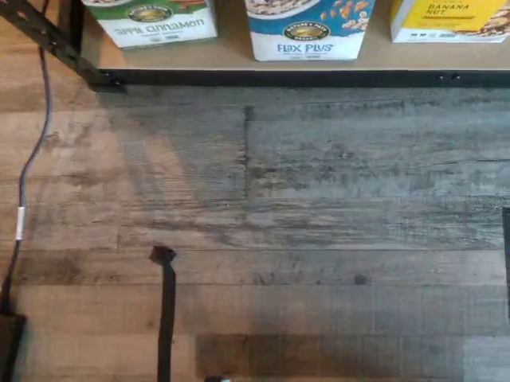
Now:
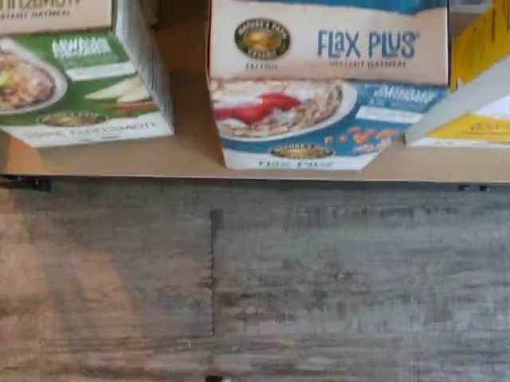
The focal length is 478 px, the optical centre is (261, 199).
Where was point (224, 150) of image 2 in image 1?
[251, 33]
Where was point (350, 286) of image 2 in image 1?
[351, 162]
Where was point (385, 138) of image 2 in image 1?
[361, 10]
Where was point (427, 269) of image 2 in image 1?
[414, 149]
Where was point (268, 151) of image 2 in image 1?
[283, 31]
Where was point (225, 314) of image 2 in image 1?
[254, 183]
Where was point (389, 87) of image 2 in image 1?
out of view
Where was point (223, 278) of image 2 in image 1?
[254, 157]
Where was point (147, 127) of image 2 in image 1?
[199, 25]
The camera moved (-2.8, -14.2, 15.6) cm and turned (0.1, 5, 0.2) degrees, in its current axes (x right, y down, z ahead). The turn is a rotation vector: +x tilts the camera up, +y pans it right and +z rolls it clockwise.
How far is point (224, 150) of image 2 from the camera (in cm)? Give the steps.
Match in image 1: (251, 33)
Lens distortion: small
With the camera's turn undone = (251, 33) rotated by (-0.1, -5, -0.2) degrees = (209, 33)
Shift in y = 33 - 150 = -117 px
Pixels from centre = 33 - 199 = -166 px
Depth = (focal length × move down - pixels from centre × move ahead) / shift = (478 × (-14.2) - (-166) × 15.6) / (-117) = (-6787.6 - (-2589.6)) / (-117) = -4198 / (-117) = 35.9 cm
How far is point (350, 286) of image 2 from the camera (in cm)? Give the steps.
Match in image 1: (351, 162)
Lens distortion: small
With the camera's turn undone = (351, 162) rotated by (-0.1, -5, -0.2) degrees = (308, 163)
Shift in y = 163 - 286 = -123 px
Pixels from centre = 163 - 199 = -36 px
Depth = (focal length × move down - pixels from centre × move ahead) / shift = (478 × (-14.2) - (-36) × 15.6) / (-123) = (-6787.6 - (-561.6)) / (-123) = -6226 / (-123) = 50.6 cm
